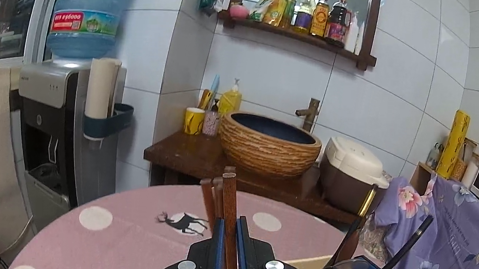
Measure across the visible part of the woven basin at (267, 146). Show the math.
Real size ≈ 33.7 cm
Edge pixels: (220, 131), (314, 161)
Size in pixels = √((314 - 220)² + (161 - 131)²) = 99 px
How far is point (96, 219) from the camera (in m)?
0.370
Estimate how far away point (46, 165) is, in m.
0.686
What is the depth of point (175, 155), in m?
0.727
